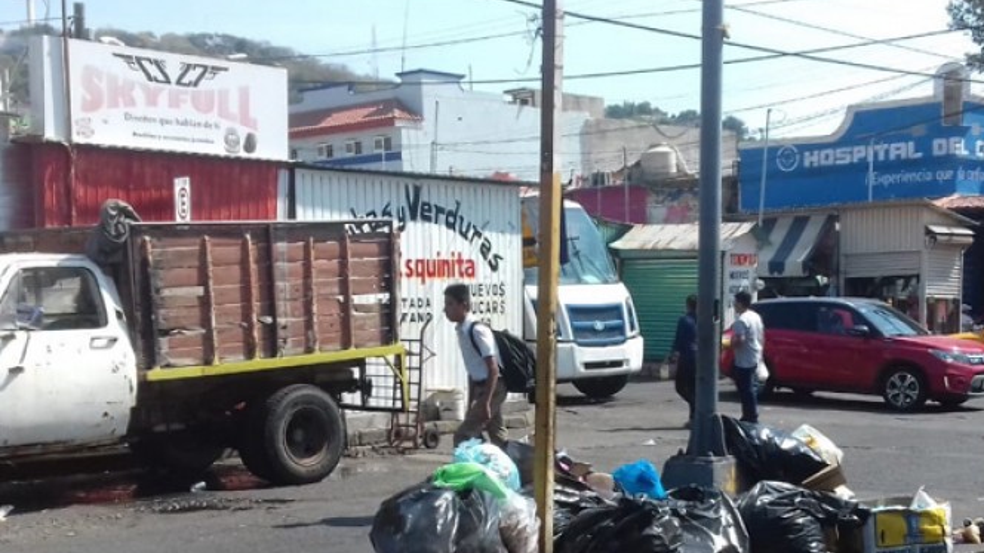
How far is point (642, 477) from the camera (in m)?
8.109
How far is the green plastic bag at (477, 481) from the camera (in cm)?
689.1
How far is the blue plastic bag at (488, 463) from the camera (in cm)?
758.2
